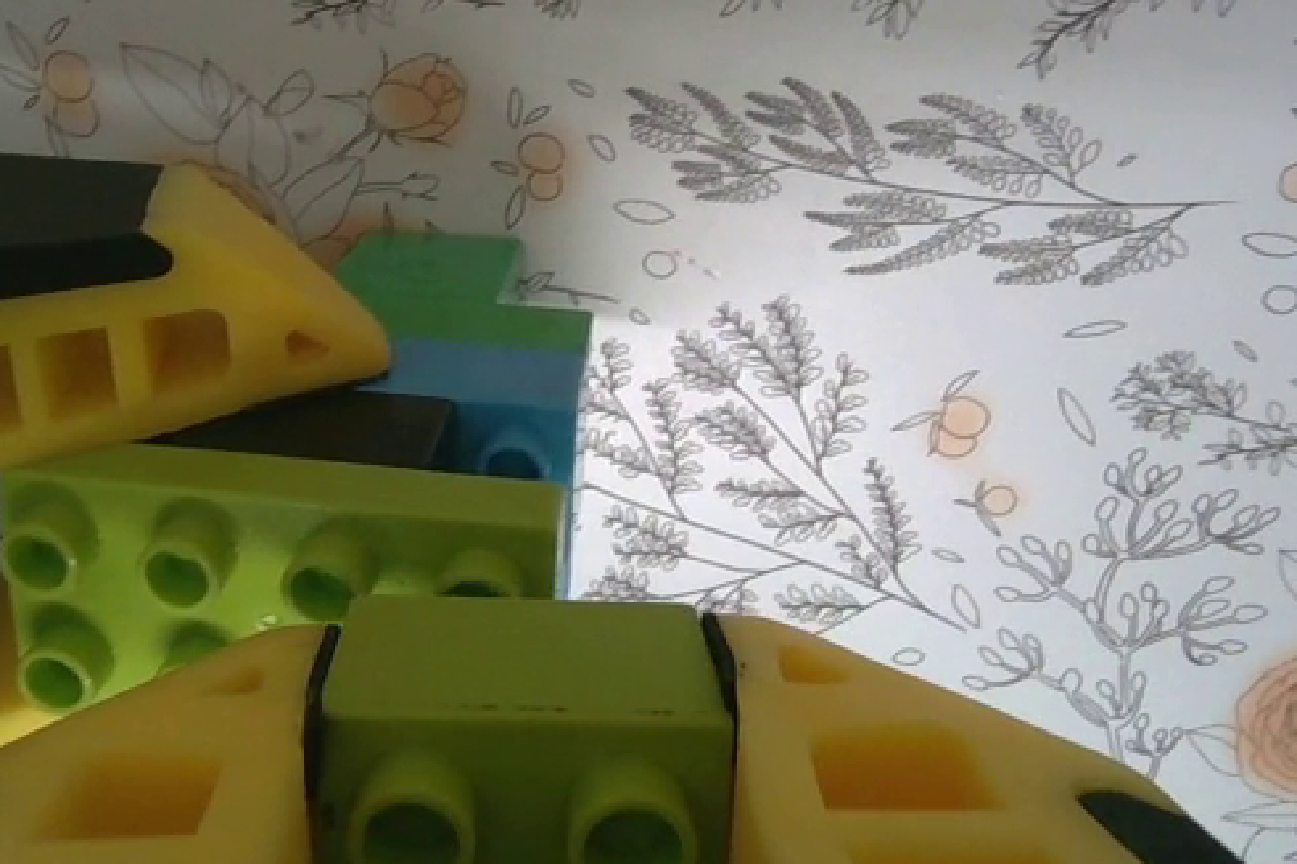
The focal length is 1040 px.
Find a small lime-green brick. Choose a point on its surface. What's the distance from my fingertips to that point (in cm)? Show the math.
Where the fingertips would meet: at (514, 677), depth: about 9.3 cm
Small lime-green brick: at (151, 556), depth: about 11.0 cm
Forward = object depth - fingertip depth = 11.0 - 9.3 = 1.7 cm
Right of the fingertips: about -3.9 cm
Down from the fingertips: about -0.7 cm
Total distance = sqrt(forward^2 + right^2 + down^2) = sqrt(1.7^2 + (-3.9)^2 + (-0.7)^2) = 4.3 cm
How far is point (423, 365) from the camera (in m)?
0.15
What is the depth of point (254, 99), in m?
0.21
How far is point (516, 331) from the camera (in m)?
0.16
